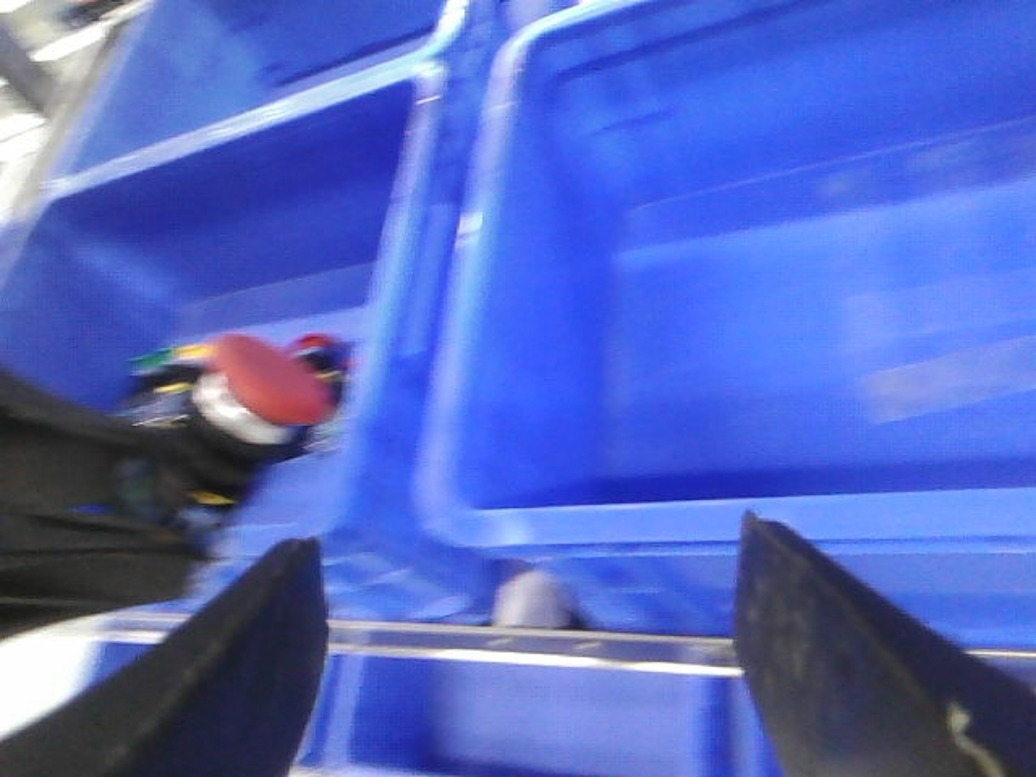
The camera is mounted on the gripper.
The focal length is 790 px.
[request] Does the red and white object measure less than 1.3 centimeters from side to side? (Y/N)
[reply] N
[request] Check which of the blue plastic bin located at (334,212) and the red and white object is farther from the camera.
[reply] blue plastic bin
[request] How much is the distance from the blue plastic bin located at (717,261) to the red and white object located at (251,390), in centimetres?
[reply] 37.5
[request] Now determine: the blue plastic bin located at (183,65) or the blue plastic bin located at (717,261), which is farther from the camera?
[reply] blue plastic bin located at (183,65)
